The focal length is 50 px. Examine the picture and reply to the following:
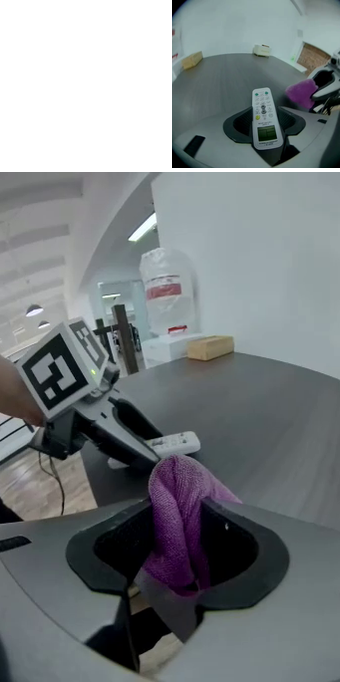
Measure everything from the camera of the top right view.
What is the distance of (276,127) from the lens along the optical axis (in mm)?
65

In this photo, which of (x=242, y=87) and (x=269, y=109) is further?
(x=242, y=87)

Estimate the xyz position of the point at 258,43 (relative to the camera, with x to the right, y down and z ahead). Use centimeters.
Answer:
(2.1, -57.0, 57.3)

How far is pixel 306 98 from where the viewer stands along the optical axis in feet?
0.263

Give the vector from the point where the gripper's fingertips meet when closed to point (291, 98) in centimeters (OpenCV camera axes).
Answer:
(7.5, -0.8, 0.9)

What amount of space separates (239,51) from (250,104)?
65.7 centimetres

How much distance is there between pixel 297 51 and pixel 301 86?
1.613 m

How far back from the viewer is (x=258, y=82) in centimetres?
19.1

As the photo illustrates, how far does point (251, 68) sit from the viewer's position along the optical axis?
0.915 ft

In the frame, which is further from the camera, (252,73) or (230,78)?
(252,73)

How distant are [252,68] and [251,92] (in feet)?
0.557

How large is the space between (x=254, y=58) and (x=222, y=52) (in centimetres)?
38.7

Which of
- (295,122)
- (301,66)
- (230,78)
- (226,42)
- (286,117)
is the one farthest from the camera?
(301,66)

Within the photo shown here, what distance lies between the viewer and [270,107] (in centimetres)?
9.0

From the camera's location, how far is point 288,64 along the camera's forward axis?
1.925 feet

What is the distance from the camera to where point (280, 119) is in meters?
0.071

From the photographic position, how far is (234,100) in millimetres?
122

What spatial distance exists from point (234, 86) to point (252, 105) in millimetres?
92

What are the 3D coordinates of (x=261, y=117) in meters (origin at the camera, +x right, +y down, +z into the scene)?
(0.008, 0.060, 0.079)

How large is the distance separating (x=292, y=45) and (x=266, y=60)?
1134 mm

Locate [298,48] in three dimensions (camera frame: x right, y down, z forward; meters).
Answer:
(1.120, -0.994, 0.848)

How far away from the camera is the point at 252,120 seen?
7.9 centimetres

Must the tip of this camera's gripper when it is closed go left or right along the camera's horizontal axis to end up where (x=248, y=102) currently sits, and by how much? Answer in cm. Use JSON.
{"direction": "left", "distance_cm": 4.5}

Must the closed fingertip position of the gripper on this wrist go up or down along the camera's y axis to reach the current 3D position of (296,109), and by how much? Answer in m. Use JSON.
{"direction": "down", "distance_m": 0.035}

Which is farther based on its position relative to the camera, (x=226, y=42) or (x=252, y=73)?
(x=226, y=42)

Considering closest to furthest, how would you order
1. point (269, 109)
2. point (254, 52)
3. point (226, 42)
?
point (269, 109), point (226, 42), point (254, 52)

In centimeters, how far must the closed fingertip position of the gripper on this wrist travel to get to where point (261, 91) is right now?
3.8
